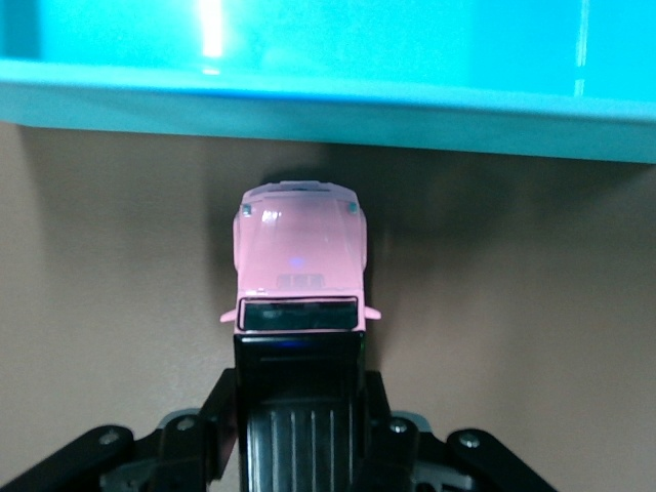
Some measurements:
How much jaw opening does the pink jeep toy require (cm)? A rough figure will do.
5 centimetres
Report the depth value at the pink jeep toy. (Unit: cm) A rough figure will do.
15 centimetres
